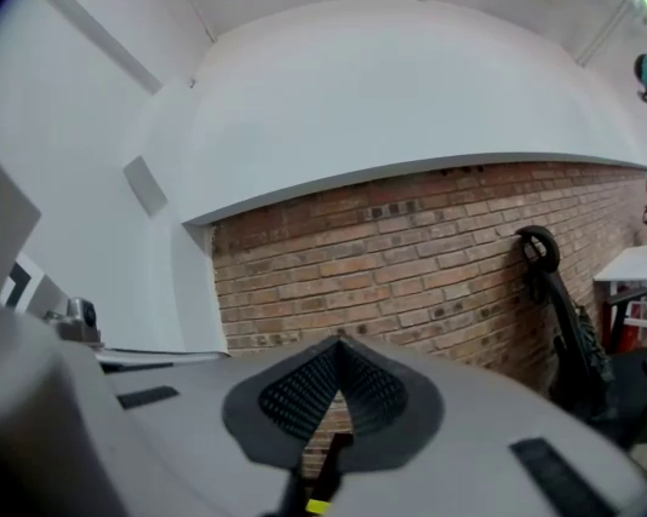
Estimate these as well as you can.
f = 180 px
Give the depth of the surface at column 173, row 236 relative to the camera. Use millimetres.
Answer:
604 millimetres.
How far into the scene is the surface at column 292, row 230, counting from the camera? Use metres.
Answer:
0.705 metres.
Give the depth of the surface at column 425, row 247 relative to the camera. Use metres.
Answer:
0.605 metres.
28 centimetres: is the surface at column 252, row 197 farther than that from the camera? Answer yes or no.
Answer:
Yes.
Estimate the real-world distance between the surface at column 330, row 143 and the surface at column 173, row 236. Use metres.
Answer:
0.678 metres.
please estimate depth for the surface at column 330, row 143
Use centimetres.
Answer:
53.5 centimetres.
